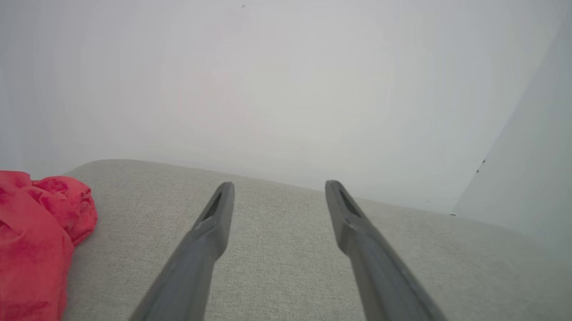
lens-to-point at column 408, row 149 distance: 669 millimetres.
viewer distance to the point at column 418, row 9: 512 millimetres.
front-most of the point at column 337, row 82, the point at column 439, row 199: The point at column 337, row 82.
